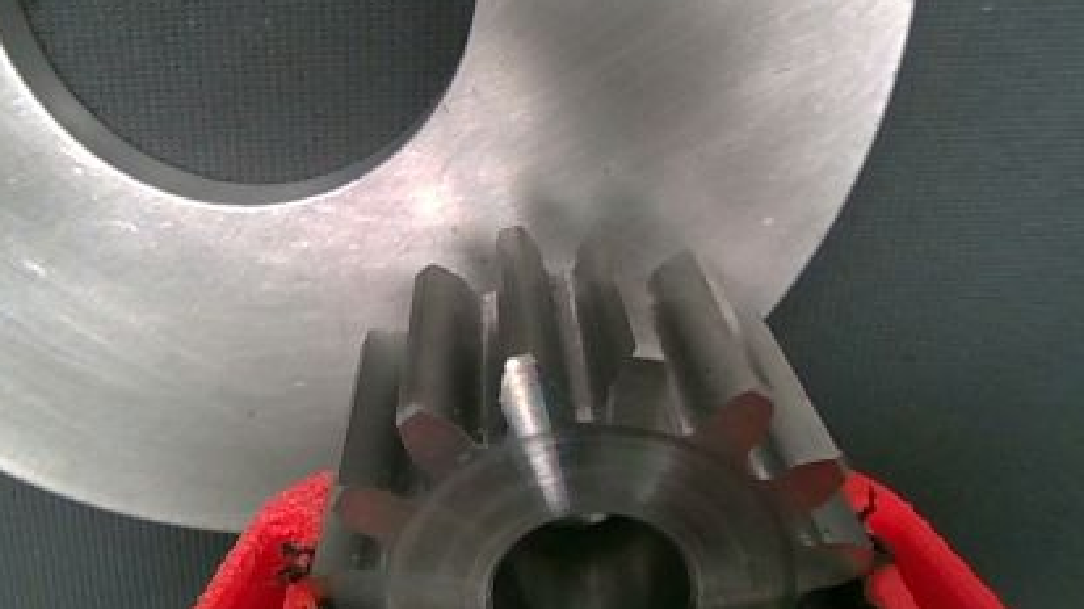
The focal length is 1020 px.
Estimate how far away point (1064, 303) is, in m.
0.117
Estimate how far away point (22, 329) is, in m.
0.113
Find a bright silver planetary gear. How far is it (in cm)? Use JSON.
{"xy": [523, 463], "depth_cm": 7.2}
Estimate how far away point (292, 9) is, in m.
0.105
